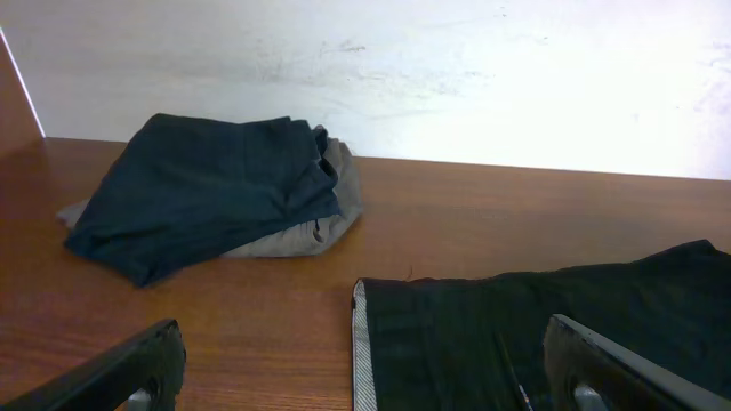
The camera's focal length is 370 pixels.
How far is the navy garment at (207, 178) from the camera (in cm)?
42.1
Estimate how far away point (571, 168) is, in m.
0.625
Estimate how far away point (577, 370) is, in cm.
8.1
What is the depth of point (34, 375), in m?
0.259
